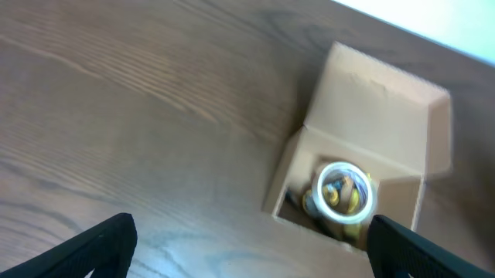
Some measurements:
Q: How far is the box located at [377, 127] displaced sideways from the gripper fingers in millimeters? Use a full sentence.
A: The lateral move that lines the hand up with the box is 190mm right.
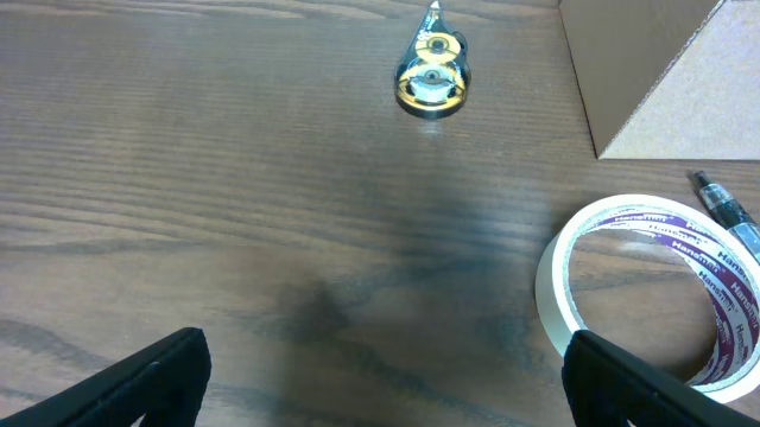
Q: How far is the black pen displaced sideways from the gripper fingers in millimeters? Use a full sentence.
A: The lateral move that lines the hand up with the black pen is 175mm right.
